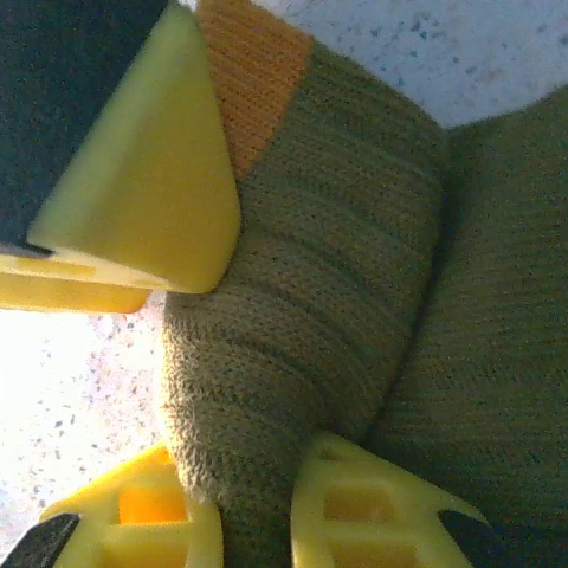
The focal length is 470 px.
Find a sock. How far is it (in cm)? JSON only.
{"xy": [505, 411], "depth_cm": 8.0}
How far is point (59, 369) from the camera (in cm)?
19.0
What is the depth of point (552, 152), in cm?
8.5
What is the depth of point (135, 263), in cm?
5.7
